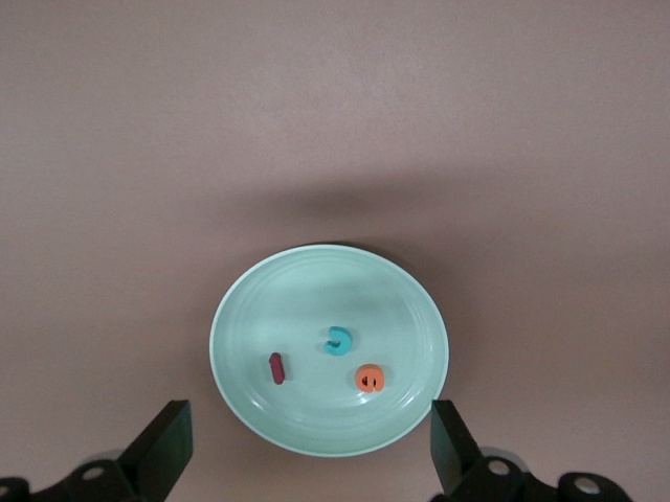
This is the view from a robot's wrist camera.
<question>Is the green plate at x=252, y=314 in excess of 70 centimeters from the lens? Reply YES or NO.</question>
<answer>NO</answer>
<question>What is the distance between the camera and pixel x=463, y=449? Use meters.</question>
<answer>0.115 meters</answer>
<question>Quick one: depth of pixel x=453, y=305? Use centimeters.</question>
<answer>34.6 centimeters</answer>
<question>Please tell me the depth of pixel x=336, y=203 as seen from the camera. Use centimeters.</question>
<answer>32.3 centimeters</answer>
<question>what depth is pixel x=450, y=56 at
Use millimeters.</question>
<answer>292 millimeters</answer>
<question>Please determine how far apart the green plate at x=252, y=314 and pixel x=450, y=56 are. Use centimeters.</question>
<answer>25.4 centimeters</answer>
